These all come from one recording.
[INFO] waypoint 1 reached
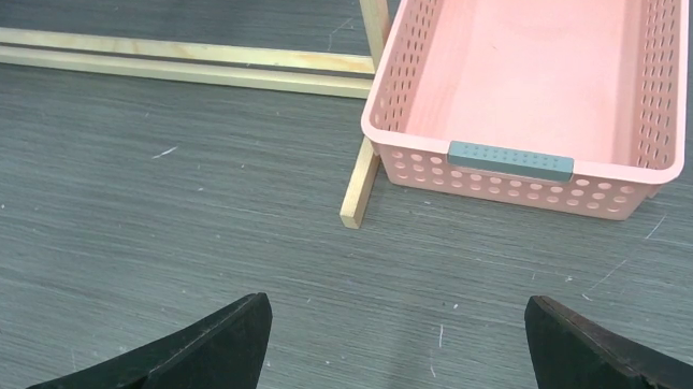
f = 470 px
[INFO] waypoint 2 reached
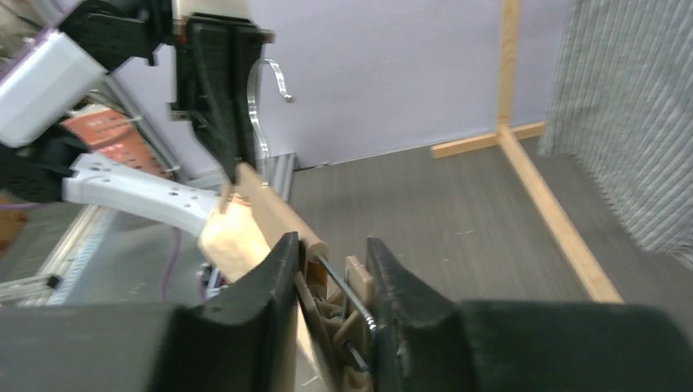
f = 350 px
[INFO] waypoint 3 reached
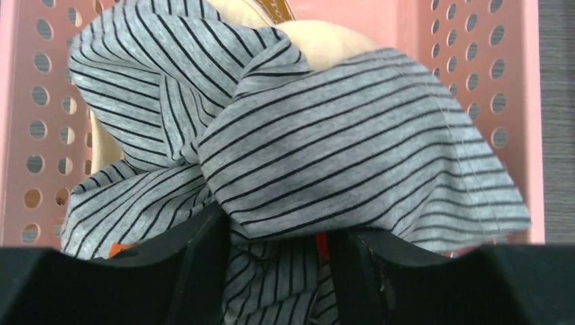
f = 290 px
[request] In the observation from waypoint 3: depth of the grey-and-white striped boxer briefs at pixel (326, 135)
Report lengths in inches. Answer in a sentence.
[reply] Relative to the camera, the grey-and-white striped boxer briefs at pixel (326, 135) sits at a depth of 3.7in.
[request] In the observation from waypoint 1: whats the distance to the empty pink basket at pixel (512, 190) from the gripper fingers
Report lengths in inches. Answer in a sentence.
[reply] Measured from the fingertips, the empty pink basket at pixel (512, 190) is 8.9in away.
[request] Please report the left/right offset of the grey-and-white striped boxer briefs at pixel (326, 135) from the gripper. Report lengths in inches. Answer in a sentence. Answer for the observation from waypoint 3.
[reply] Lining my fingers up with the grey-and-white striped boxer briefs at pixel (326, 135) takes a sideways move of 0.6in to the right.
